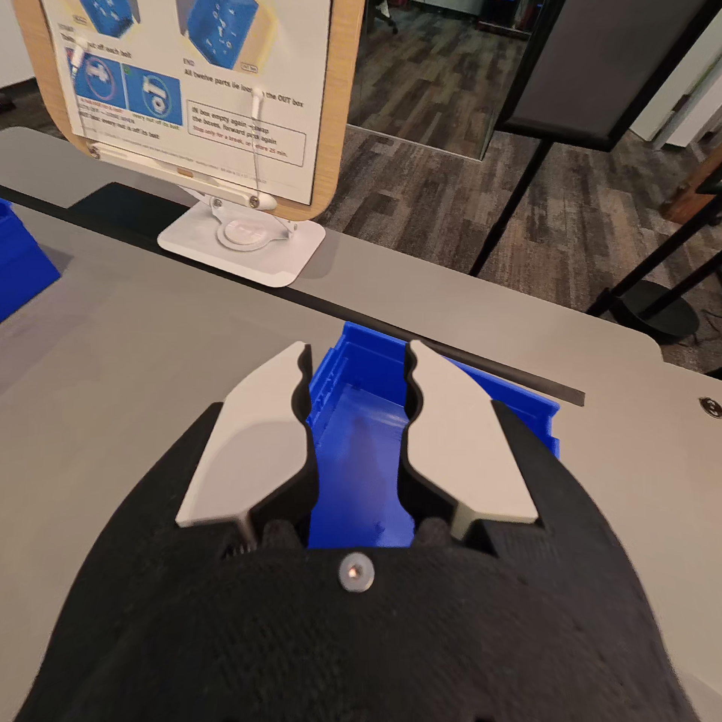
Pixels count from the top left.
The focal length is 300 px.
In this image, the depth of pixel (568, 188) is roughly 2.219 meters.
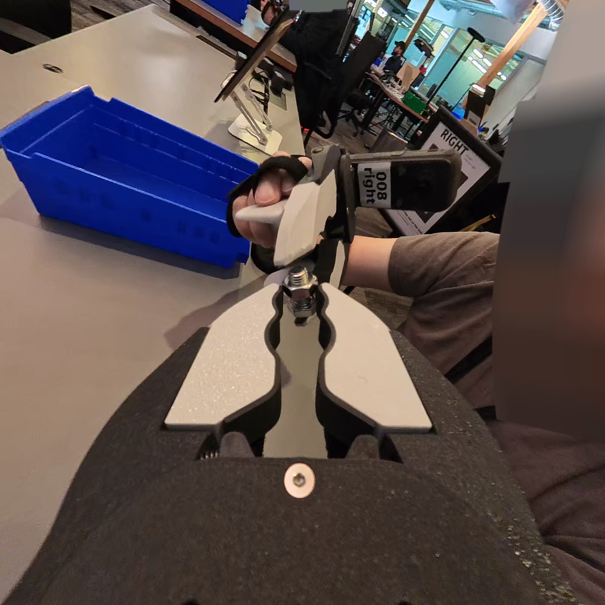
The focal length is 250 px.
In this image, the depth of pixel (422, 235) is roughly 0.424 meters.
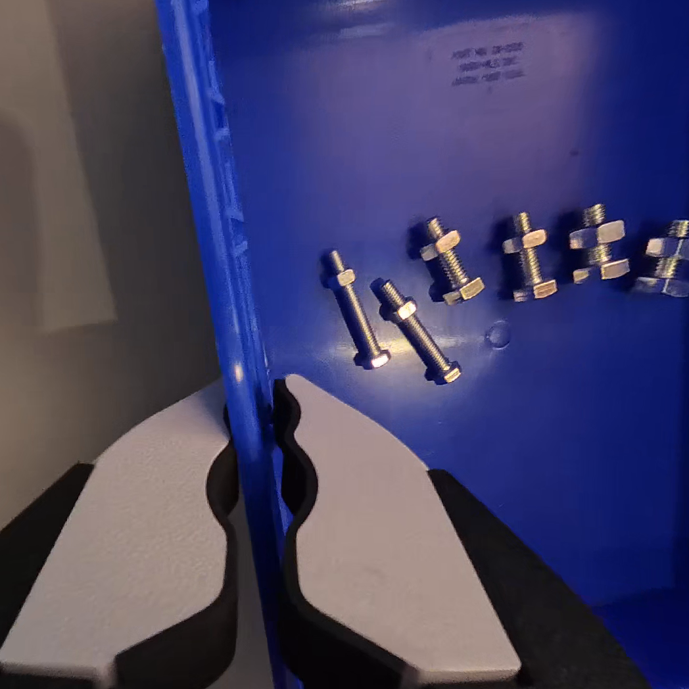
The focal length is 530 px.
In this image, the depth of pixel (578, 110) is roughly 0.217 meters.
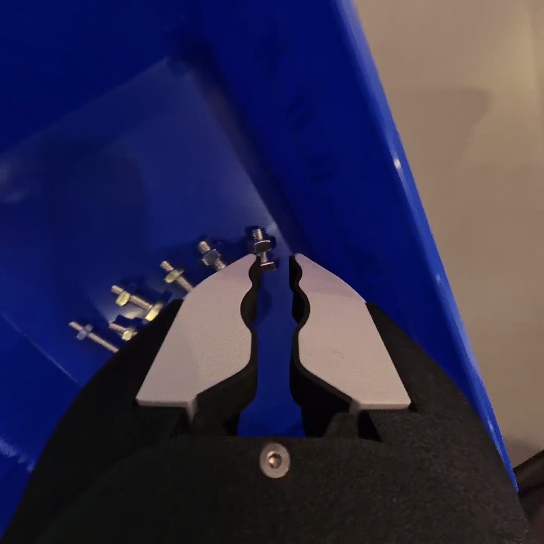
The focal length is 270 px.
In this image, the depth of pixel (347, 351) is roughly 0.076 meters.
